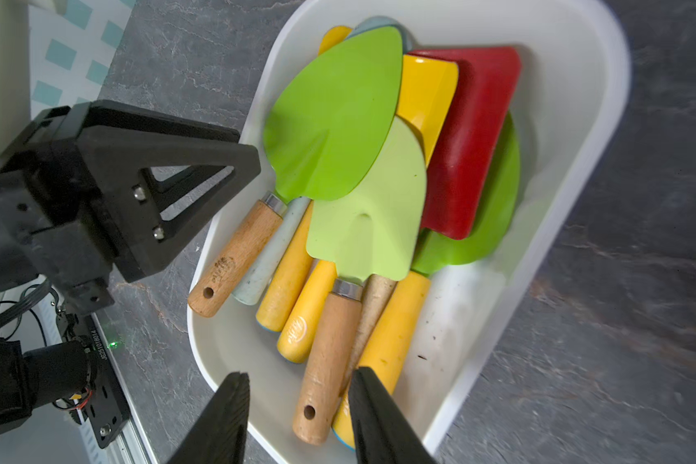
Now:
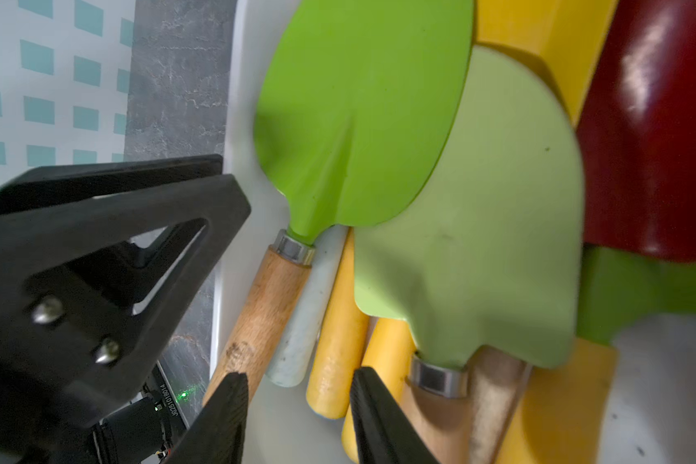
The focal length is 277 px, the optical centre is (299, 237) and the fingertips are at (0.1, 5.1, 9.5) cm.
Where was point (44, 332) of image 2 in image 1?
[136, 204]
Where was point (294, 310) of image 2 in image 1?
[265, 247]
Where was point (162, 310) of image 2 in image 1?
[191, 220]
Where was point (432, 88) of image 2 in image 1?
[371, 135]
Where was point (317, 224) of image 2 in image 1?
[293, 192]
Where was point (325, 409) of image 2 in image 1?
[269, 322]
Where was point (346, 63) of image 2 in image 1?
[329, 104]
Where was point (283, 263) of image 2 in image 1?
[268, 210]
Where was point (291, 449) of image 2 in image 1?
[238, 351]
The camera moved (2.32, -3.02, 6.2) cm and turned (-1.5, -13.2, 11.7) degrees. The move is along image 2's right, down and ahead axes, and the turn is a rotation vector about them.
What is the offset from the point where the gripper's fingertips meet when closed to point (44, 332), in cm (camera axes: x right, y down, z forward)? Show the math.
Match in image 1: (136, 204)
Lens distortion: small
Without the rotation = (136, 204) rotated by (1.5, 13.2, -11.7) degrees = (209, 225)
Shift in x = 209 - 44 = 165 px
Pixels from centre = 209 - 299 = -90 px
Depth = (focal length * move right - pixels from centre * move ahead) / shift = (277 * 2.32 - (-90) * 6.2) / 165 = (642.64 - (-558)) / 165 = 1200.64 / 165 = 7.3 cm
Right of the camera: about -6.7 cm
Down from the camera: about 2.3 cm
Offset = (right, down, depth) - fingertips = (-6.7, 2.3, 7.3) - (0.1, 5.1, 9.5) = (-6.8, -2.8, -2.2) cm
Would the fingertips close on that exact spot? no
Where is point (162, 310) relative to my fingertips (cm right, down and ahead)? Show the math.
Match in image 1: (191, 220)
Lens distortion: small
Without the rotation = (191, 220) rotated by (1.5, 13.2, -11.7) degrees = (257, 229)
Shift in x = 257 - 162 = 95 px
Pixels from centre = 257 - 299 = -42 px
Depth = (focal length * move right - pixels from centre * move ahead) / shift = (277 * 2.32 - (-42) * 6.2) / 95 = (642.64 - (-260.4)) / 95 = 903.04 / 95 = 9.5 cm
Right of the camera: about -4.7 cm
Down from the camera: about 2.3 cm
Offset = (right, down, depth) - fingertips = (-4.7, 2.3, 9.5) - (0.1, 5.1, 9.5) = (-4.8, -2.8, 0.0) cm
Would the fingertips close on that exact spot? no
